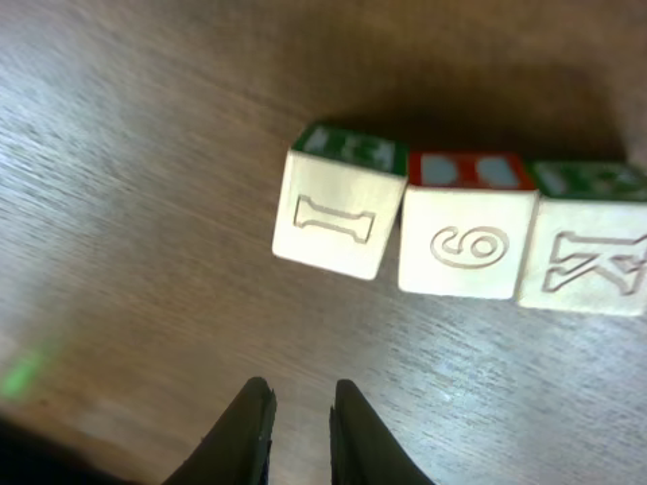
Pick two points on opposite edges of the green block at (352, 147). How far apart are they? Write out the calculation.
True span ≈ 2.9 cm
Opposite edges: (302, 135), (406, 161)
Span in pixels = √((406 − 302)² + (161 − 135)²) = 107 px
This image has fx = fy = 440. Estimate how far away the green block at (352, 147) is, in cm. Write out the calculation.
Depth = focal length × true span ÷ span in pixels = 440 × 2.9 ÷ 107 = 11.9 cm
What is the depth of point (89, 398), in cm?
23.0
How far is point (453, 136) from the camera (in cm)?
12.6
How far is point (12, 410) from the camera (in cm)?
25.3
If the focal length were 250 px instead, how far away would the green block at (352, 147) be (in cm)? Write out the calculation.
Depth = focal length × true span ÷ span in pixels = 250 × 2.9 ÷ 107 = 6.8 cm
